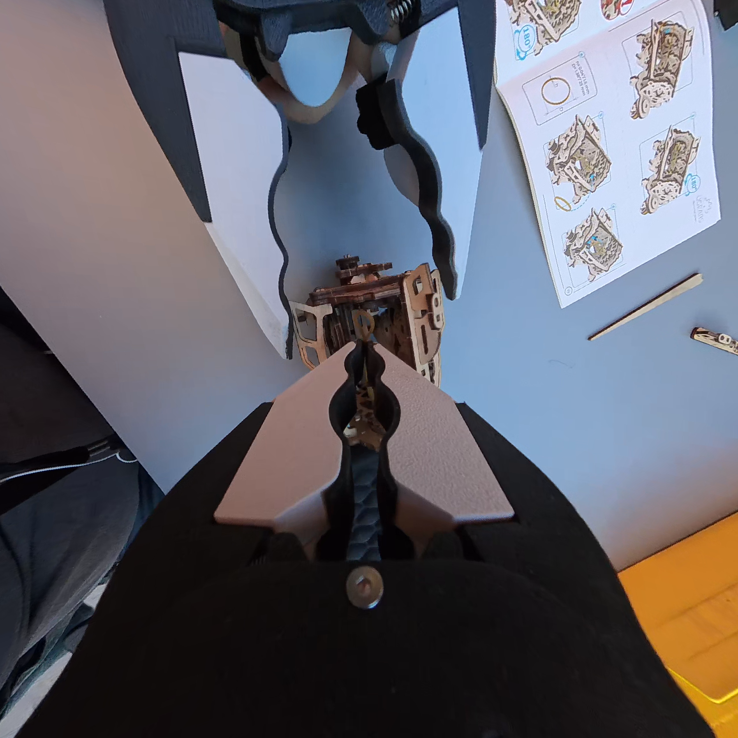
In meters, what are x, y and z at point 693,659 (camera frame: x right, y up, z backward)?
(0.250, -0.225, -0.241)

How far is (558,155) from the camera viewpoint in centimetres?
20.5

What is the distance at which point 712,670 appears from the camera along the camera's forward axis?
23.2 centimetres

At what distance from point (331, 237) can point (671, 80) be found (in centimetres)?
24.5

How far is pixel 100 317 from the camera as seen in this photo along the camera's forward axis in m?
0.19

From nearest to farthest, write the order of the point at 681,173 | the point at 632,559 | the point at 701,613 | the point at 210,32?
the point at 210,32, the point at 681,173, the point at 701,613, the point at 632,559

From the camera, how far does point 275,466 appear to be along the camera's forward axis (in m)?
0.08

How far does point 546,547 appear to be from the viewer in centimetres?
5.9

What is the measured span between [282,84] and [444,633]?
6.34 inches

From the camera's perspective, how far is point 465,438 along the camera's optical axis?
83 mm

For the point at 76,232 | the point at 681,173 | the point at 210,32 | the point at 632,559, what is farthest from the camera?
the point at 632,559

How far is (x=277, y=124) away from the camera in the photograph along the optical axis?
0.311ft

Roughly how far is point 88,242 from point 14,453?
0.530ft

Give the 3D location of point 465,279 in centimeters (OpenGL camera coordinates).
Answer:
(6.8, 6.3, -22.0)

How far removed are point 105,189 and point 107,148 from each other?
20 millimetres

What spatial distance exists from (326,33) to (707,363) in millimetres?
372

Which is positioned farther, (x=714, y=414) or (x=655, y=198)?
(x=714, y=414)

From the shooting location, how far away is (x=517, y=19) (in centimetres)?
18.0

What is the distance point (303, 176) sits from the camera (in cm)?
18.7

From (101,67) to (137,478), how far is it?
32.9 cm

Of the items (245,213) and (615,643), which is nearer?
(615,643)

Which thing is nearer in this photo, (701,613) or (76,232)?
(76,232)

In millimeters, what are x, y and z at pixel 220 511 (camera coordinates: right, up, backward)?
(-31, -30, -66)
